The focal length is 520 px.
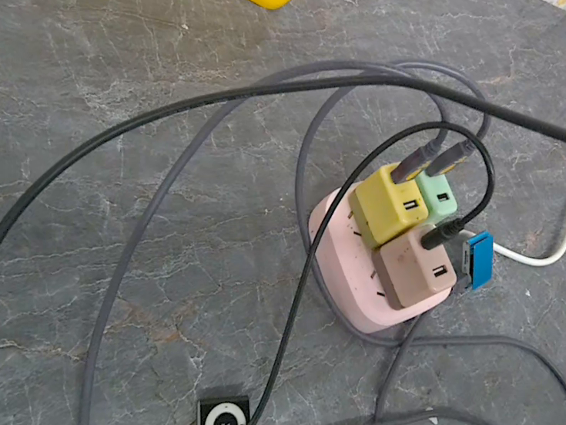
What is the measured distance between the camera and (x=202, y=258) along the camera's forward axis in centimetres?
33.3

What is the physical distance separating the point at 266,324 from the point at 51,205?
0.470 ft

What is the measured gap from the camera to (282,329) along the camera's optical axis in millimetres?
341

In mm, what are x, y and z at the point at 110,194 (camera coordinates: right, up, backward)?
(-101, 11, -322)

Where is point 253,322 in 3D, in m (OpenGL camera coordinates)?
(-0.016, -0.065, -0.333)

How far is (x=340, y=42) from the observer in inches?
18.33

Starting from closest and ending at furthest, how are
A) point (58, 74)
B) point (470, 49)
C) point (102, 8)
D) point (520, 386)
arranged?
point (58, 74), point (102, 8), point (520, 386), point (470, 49)

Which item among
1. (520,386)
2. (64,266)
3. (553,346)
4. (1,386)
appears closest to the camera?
(1,386)

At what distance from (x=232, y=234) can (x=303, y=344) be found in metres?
0.082

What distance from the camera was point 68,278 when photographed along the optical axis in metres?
0.295

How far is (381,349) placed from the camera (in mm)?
368

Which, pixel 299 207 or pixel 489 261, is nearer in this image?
pixel 299 207

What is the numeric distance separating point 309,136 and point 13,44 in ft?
0.663

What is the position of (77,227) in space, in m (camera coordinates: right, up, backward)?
(-0.115, -0.008, -0.307)

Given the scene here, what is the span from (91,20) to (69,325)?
19.1 centimetres

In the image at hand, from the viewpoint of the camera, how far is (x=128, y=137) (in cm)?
34.0

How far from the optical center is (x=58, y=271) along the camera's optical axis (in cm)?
29.4

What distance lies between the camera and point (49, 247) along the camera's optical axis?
0.296 metres

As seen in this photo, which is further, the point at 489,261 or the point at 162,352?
the point at 489,261

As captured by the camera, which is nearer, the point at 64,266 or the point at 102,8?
the point at 64,266

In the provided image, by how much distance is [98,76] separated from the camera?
34.5cm

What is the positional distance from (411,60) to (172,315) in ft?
1.072

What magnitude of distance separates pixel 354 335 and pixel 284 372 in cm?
6.1
